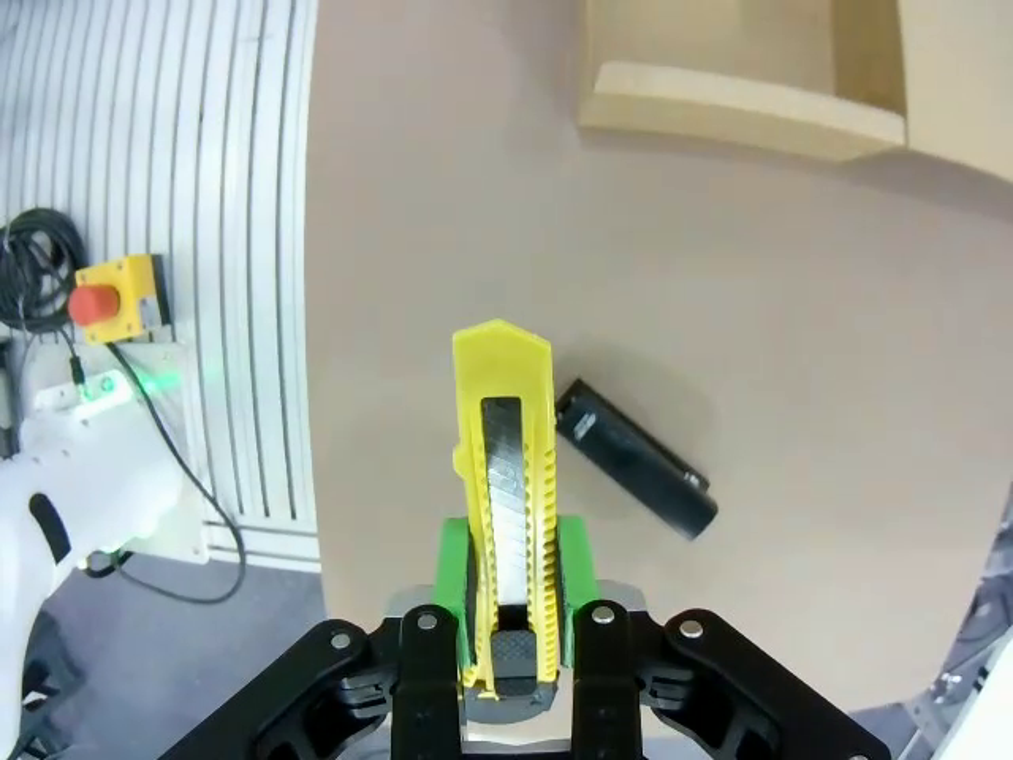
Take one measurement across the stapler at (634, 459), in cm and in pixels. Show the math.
Real size ≈ 3.4 cm
Endpoints: (617, 482), (653, 437)
Apparent size = sqrt((653 - 617)^2 + (482 - 437)^2) = 58 px
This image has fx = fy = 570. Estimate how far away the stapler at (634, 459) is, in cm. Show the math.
Distance from the camera = focal length * real size / apparent size = 570 * 3.4 / 58 = 33.4 cm
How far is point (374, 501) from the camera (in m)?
0.391
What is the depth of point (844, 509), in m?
0.380
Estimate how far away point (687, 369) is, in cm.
36.1
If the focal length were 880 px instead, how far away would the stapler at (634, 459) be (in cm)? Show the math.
Distance from the camera = focal length * real size / apparent size = 880 * 3.4 / 58 = 51.6 cm
